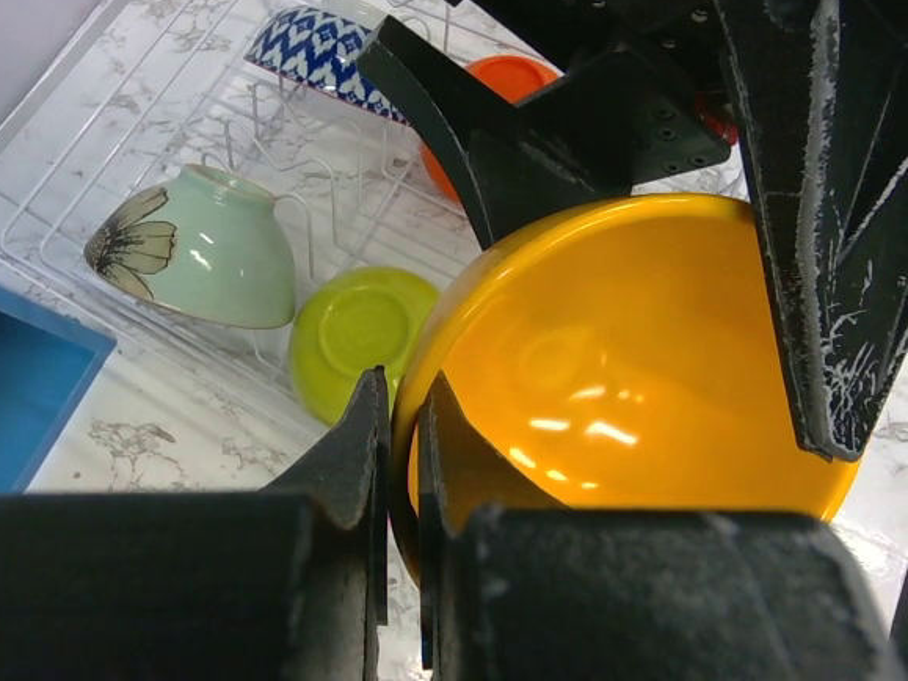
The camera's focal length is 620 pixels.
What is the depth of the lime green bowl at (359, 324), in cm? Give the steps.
Real size ≈ 9.2 cm
Edge pixels: (319, 418), (384, 267)
Size in the image = √((384 − 319)² + (418 − 267)²) = 164 px
Distance = focal length × real size ÷ size in the image = 620 × 9.2 ÷ 164 = 34.8 cm
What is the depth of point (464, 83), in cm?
18.2
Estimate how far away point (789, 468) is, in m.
0.15
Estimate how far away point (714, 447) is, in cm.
16.8
